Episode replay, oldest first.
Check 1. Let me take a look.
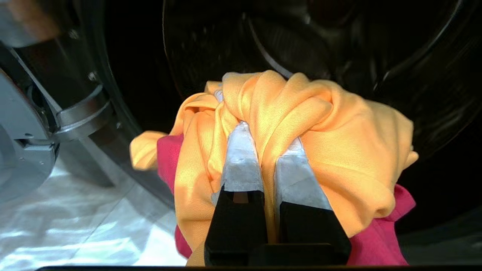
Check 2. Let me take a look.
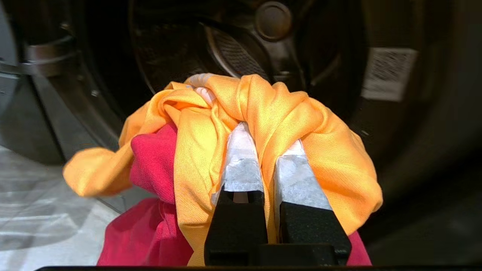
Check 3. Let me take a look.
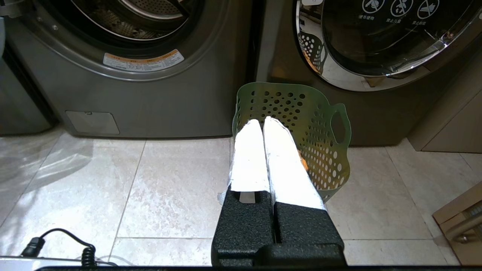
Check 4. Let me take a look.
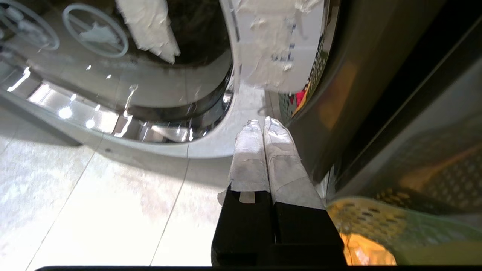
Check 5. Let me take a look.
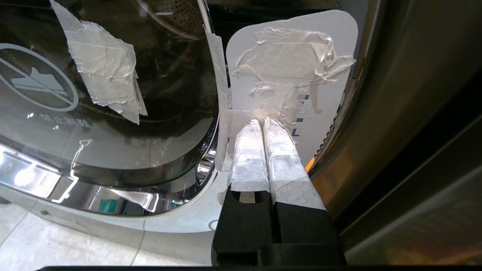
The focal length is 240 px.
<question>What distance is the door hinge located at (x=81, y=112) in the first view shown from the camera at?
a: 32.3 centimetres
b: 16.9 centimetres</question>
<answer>a</answer>
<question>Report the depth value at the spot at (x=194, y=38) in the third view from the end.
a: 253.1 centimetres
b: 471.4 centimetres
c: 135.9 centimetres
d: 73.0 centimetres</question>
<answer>d</answer>
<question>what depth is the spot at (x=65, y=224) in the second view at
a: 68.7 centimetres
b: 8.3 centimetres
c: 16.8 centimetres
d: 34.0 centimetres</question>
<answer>a</answer>
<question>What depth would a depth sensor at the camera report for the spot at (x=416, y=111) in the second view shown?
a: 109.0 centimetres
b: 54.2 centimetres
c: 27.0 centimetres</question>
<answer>c</answer>
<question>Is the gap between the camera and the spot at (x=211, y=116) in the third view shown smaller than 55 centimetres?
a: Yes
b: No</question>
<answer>b</answer>
